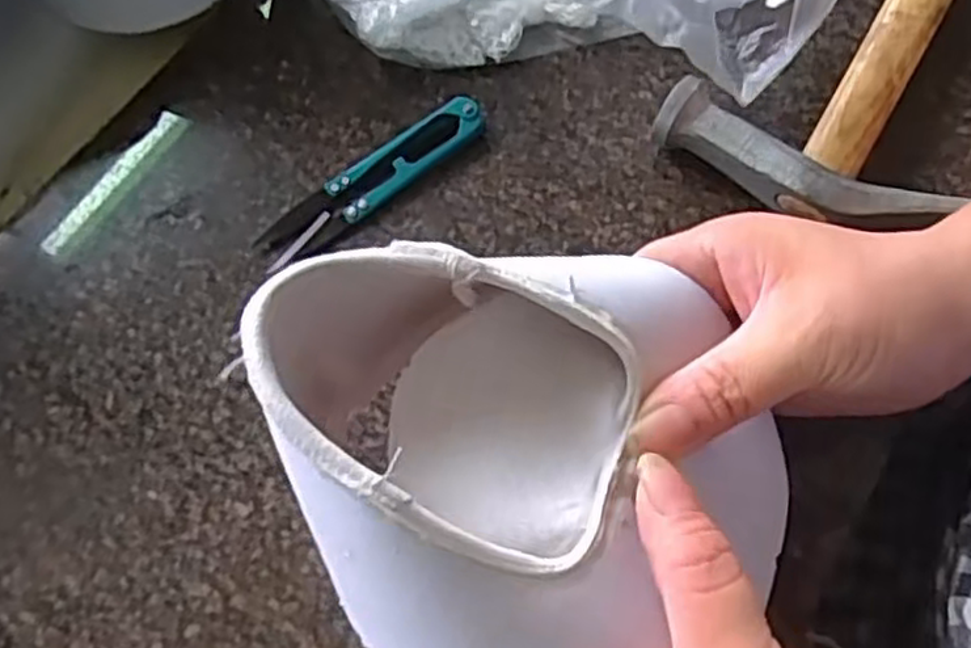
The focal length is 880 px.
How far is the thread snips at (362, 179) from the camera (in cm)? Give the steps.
Opposite edges: (267, 259), (483, 109)
True size ≈ 10.6 cm
Apparent size = √((483 - 267)² + (259 - 109)²) = 263 px
Distance = focal length × true size / apparent size = 880 × 10.6 / 263 = 35.5 cm
